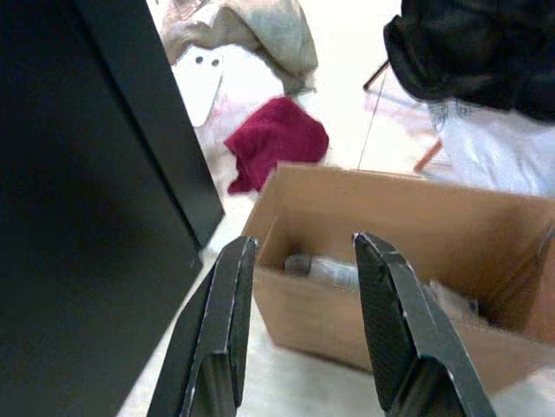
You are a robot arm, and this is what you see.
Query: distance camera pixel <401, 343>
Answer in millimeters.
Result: Close to 72mm.
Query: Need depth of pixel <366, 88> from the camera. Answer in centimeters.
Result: The camera is 139.8cm from pixel <366, 88>.
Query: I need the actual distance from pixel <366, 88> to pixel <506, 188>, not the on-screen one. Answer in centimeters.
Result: Approximately 77.9cm.
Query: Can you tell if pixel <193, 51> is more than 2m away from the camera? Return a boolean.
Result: False
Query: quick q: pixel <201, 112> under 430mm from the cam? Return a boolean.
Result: False
